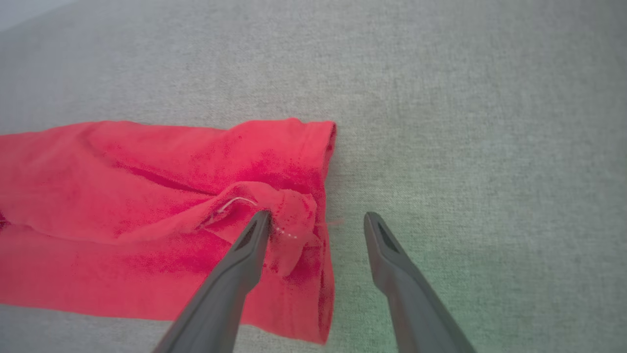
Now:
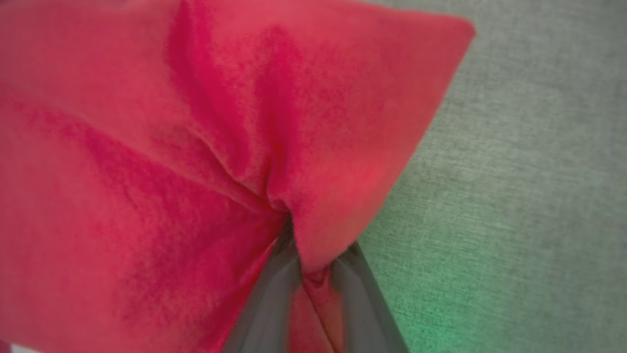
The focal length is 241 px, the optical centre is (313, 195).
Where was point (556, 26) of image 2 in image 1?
[353, 63]
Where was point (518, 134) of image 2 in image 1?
[343, 121]
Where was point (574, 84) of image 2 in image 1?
[370, 87]
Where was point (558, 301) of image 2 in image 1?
[398, 212]
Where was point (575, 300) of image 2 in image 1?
[410, 209]
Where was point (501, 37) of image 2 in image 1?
[324, 77]
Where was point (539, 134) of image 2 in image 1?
[355, 118]
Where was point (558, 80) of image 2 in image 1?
[360, 89]
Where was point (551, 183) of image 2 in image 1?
[369, 142]
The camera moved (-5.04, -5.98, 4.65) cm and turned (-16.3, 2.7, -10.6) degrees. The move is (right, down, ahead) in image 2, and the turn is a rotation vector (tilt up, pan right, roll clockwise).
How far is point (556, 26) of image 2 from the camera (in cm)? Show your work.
Match in image 1: (353, 63)
Lens distortion: too large to triangulate
Estimated depth ≈ 8.3 cm
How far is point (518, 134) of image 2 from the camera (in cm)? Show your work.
Match in image 1: (343, 121)
Lens distortion: small
Without the rotation = (343, 121) rotated by (16.3, -2.7, 10.6) degrees = (357, 45)
Shift in x = 357 − 518 = -161 px
Pixels from centre = 357 − 313 = 44 px
Depth = (focal length × move right − pixels from centre × move ahead) ÷ shift = (241 × (-5.04) − 44 × 4.65) ÷ (-161) = (-1214.64 − 204.6) ÷ (-161) = -1419.24 ÷ (-161) = 8.8 cm
